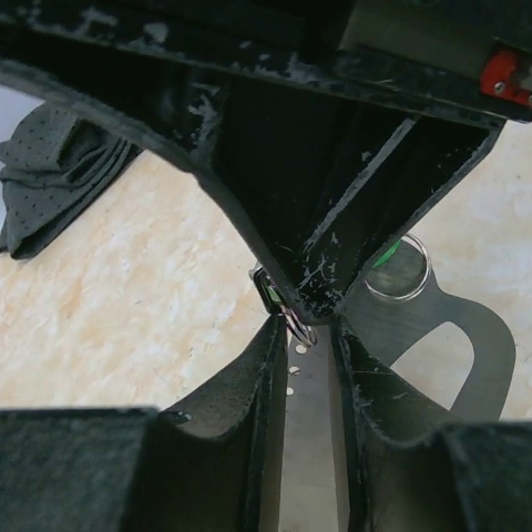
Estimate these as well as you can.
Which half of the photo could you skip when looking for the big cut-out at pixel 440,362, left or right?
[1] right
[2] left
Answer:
2
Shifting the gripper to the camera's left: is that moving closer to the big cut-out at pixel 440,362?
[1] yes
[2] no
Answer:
2
